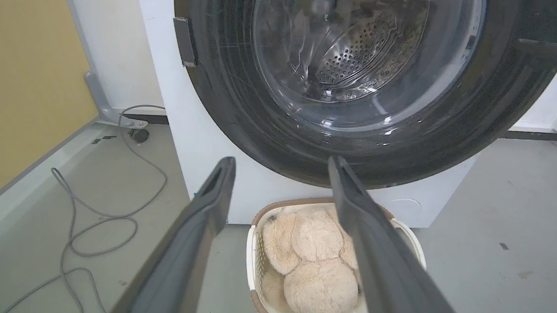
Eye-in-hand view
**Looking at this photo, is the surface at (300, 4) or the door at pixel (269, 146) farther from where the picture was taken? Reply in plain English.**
Between the surface at (300, 4) and the door at pixel (269, 146), the one lying at greater depth is the door at pixel (269, 146).

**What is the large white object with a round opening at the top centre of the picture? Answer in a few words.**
A front-loading washing machine

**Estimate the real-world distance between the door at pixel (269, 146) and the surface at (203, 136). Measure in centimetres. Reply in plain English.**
The door at pixel (269, 146) and the surface at (203, 136) are 12.8cm apart.

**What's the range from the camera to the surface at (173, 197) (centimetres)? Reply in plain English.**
Judging by eye, the surface at (173, 197) is 73.2cm from the camera.

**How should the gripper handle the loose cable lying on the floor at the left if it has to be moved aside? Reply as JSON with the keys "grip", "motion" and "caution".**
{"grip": "light pinch around the cable", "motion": "lift slightly and move it slowly to the side", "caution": "do not pull it taut or yank on its ends"}

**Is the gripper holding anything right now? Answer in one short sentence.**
No, the gripper's jaws are open and not holding anything.

